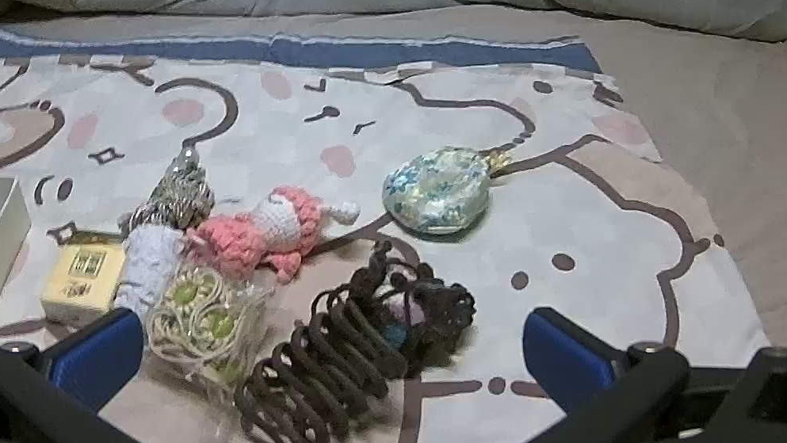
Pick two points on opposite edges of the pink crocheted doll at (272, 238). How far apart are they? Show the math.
Real size ~ 10.8 cm
Edges: (214, 265), (350, 204)
Apparent size = sqrt((350 - 214)**2 + (265 - 204)**2) = 149 px
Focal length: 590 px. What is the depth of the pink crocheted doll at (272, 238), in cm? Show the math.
Distance from the camera = focal length * real size / apparent size = 590 * 10.8 / 149 = 42.8 cm
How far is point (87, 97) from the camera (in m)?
0.586
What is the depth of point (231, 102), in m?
0.594
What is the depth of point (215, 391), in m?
0.336
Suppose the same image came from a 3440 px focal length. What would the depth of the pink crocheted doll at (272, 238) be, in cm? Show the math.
Distance from the camera = focal length * real size / apparent size = 3440 * 10.8 / 149 = 249.3 cm
